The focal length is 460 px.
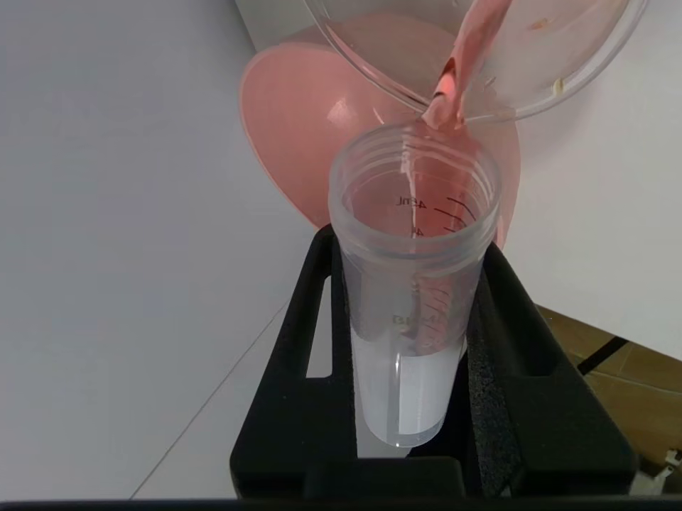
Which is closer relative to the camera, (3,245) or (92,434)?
(3,245)

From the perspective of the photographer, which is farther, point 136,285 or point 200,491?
point 200,491

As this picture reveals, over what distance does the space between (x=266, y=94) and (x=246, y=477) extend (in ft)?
0.68

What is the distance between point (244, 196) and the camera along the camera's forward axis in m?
0.35

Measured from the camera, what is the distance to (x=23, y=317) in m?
0.26

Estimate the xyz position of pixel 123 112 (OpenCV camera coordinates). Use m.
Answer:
(-0.123, -0.081, 0.264)

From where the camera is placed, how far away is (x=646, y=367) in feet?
5.60

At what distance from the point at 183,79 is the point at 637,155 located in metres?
0.26

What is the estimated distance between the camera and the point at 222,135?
0.32m

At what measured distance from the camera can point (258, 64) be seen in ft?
0.65

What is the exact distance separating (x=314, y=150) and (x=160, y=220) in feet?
0.37

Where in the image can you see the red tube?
(414,284)

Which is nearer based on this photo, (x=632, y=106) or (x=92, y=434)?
(x=632, y=106)

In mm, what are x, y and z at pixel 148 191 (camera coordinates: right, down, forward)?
(-120, -40, 292)

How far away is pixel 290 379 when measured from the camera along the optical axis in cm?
8.0

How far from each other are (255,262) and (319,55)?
19.9cm

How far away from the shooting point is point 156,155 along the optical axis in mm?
288

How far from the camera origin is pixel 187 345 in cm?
35.7
